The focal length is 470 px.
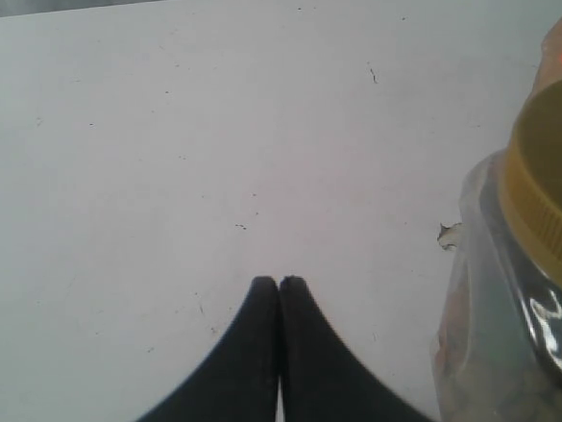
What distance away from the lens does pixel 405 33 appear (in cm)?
50.0

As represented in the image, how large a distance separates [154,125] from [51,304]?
18.8 cm

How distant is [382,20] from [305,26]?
0.284 feet

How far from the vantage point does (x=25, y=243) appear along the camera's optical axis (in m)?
0.325

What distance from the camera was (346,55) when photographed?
0.478 m

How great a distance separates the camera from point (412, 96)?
0.421 metres

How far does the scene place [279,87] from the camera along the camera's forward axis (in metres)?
0.447

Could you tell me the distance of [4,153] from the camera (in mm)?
405

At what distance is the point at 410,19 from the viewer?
520 millimetres

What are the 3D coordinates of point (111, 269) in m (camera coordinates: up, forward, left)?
(-0.037, 0.303, 0.108)

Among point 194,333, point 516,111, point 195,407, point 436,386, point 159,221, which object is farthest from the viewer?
point 516,111

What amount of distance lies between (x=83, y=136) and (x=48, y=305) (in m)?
0.181

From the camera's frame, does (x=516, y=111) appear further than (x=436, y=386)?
Yes

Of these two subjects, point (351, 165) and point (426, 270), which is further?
point (351, 165)

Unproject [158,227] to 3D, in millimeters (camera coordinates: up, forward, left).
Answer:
(-11, 328, 85)

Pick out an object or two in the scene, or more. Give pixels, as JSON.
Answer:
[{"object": "jar", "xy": [523, 293]}]

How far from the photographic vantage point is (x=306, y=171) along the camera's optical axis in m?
0.360

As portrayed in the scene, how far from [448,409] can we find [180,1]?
0.565 m
